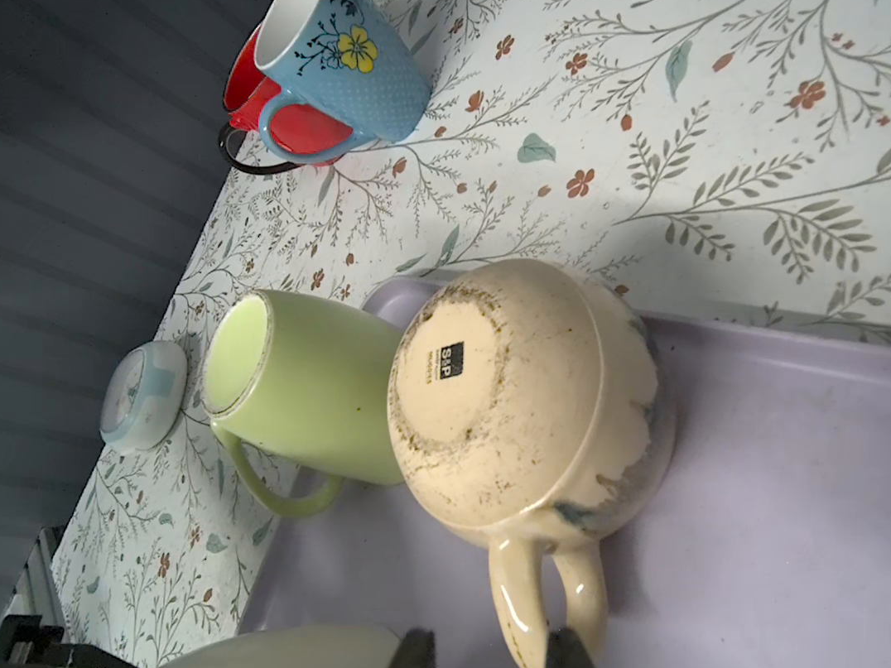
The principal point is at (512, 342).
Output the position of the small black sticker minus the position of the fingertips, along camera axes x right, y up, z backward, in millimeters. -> (-12, 44, -89)
